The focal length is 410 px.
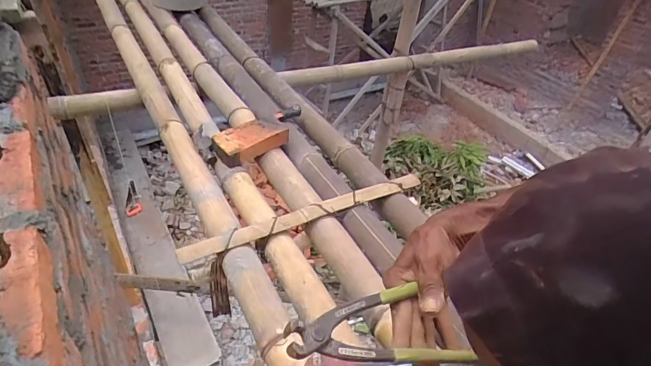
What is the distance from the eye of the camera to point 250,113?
109.2cm

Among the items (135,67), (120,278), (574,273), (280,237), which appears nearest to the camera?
(574,273)

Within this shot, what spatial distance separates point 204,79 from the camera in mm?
1229

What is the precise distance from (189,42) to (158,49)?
0.12 meters

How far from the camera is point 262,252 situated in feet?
2.38

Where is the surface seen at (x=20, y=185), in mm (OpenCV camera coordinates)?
(-330, 3, 441)

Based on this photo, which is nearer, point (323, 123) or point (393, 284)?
point (393, 284)

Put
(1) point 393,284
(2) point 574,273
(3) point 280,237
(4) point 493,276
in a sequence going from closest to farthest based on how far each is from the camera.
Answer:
(2) point 574,273, (4) point 493,276, (1) point 393,284, (3) point 280,237

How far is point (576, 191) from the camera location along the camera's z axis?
0.17 metres

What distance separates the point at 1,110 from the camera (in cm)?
54.5

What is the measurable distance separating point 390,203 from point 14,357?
64.7 centimetres

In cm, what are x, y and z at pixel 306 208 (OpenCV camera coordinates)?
(-3.5, 4.8, 76.4)

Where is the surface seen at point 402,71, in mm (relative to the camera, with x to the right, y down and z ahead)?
(333, -483, 1767)

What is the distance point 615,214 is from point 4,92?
2.269ft

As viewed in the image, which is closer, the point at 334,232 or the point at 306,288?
the point at 306,288

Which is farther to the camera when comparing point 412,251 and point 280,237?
point 280,237

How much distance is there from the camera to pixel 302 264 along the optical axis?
0.68 m

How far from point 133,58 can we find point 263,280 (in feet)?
3.33

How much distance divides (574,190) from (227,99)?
1080 millimetres

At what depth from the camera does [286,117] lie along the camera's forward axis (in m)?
1.05

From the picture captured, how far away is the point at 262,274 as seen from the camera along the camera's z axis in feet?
2.17

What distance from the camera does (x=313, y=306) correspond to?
2.078ft

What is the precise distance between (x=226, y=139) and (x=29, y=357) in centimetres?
63.0
